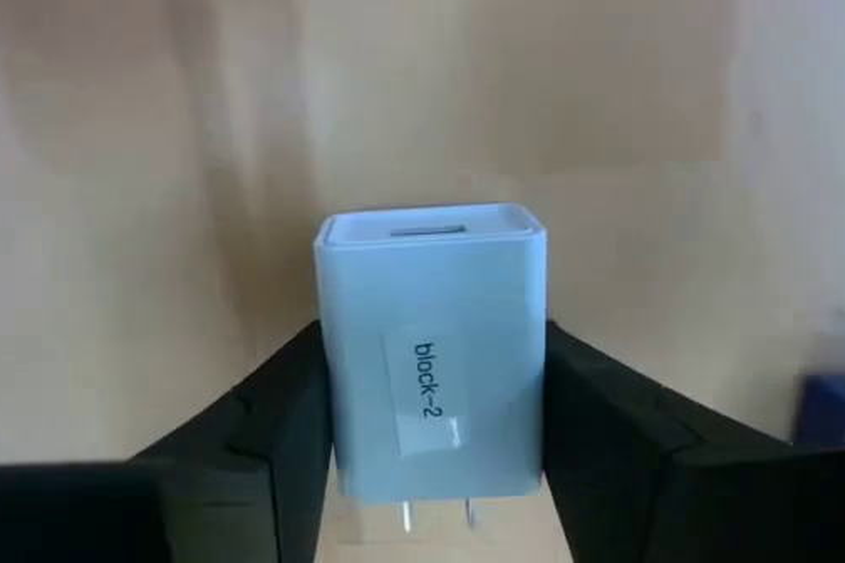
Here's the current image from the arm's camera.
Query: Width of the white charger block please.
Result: 3.5 cm
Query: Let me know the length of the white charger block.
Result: 5.1 cm
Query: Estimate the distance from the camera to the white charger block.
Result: 8.4 cm
